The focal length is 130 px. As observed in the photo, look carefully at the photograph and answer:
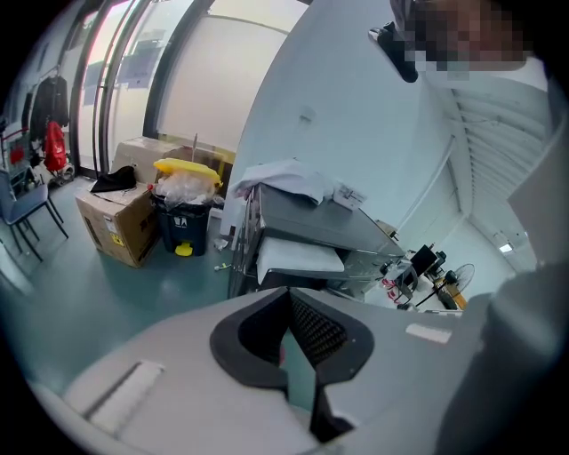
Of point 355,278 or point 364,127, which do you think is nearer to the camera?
point 355,278

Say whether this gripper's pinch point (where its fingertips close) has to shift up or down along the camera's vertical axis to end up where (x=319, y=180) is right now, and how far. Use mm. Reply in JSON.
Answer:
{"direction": "up", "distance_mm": 197}

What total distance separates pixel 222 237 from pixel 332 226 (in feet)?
3.654

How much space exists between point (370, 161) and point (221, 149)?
137.4 centimetres

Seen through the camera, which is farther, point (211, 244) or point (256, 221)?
point (211, 244)

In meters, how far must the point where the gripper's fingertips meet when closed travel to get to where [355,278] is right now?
0.318

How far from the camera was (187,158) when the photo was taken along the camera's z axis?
889 mm

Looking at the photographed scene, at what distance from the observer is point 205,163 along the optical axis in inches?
47.44

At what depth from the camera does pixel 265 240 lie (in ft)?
0.784

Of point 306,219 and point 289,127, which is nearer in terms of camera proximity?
point 306,219

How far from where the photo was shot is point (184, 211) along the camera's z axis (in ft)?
2.081

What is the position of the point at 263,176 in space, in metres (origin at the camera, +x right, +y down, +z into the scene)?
(-0.063, -0.141, 0.357)

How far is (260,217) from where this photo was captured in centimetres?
23.6

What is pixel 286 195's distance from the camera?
1.204ft

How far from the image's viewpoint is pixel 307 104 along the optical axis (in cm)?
69.2

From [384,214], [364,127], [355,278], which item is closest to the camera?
[355,278]

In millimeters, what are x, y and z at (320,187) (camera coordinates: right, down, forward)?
(105, -124, 400)

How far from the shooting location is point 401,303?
171.6 cm

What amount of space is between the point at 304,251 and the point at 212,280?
2.885ft

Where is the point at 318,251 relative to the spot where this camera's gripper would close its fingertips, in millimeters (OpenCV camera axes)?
(58, -4, 159)

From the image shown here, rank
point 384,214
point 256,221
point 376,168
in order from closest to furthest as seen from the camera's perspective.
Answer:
point 256,221 → point 376,168 → point 384,214

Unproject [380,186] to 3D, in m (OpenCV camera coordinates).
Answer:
(0.953, -0.418, 1.182)

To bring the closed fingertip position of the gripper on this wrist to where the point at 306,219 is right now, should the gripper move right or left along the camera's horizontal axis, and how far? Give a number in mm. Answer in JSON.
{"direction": "right", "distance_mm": 36}

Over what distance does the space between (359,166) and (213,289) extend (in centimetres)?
148.5

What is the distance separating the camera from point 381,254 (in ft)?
1.080

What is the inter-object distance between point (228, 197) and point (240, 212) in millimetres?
157

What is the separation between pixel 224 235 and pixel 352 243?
1.169 m
